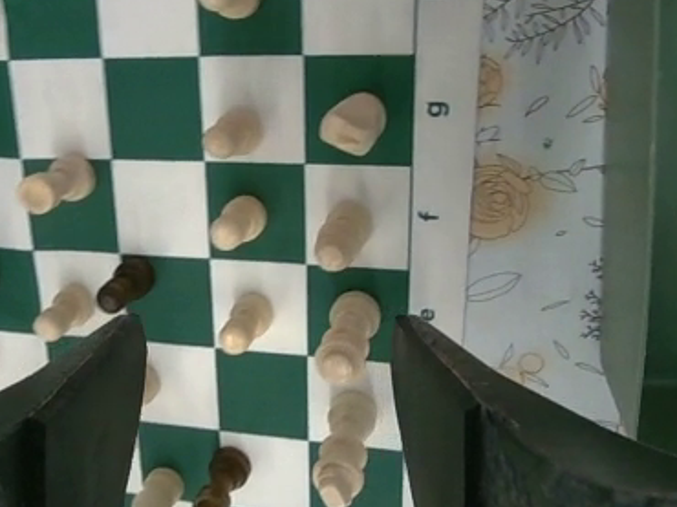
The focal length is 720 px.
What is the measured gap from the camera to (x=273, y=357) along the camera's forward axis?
27.8cm

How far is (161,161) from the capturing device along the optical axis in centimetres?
26.0

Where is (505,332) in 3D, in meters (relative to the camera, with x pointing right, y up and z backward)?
(0.059, -0.028, -0.262)

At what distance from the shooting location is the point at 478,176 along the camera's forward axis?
24.7 cm

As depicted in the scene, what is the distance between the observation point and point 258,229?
256 millimetres

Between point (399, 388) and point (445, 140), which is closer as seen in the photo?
point (399, 388)

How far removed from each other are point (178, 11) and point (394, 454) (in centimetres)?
18.4

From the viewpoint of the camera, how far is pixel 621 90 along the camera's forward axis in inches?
8.48

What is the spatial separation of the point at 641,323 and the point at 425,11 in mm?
115

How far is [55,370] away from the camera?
4.27 inches

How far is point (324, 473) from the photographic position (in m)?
0.231

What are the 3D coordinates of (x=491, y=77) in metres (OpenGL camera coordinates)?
(0.049, 0.057, -0.236)

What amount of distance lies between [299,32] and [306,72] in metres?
0.013

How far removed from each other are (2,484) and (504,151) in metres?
0.201

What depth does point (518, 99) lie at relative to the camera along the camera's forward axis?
23.7 cm

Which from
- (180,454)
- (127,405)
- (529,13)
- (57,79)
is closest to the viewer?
(127,405)

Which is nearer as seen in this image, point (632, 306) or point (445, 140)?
point (632, 306)

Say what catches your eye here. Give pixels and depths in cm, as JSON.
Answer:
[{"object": "flat green-and-white checked board", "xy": [156, 108], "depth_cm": 25.4}]
